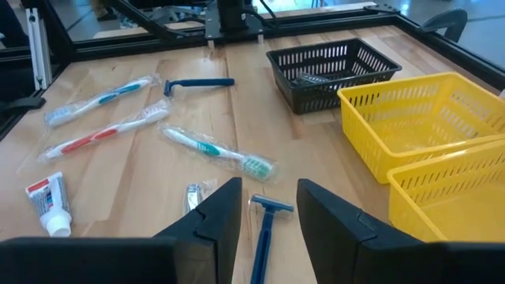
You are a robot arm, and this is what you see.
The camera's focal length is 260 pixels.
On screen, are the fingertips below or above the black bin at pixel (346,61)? The fingertips appear below the black bin at pixel (346,61) in the photo.
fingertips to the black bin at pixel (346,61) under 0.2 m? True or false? false
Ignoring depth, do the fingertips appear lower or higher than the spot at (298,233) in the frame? In the frame, the fingertips appear higher than the spot at (298,233).
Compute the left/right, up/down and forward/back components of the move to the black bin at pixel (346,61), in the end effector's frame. You'd move 0.147 m right, 0.033 m up and 0.346 m forward.
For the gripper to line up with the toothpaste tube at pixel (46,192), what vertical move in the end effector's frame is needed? 0.088 m down relative to the gripper axis.
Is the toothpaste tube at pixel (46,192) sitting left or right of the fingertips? Left, no doubt.
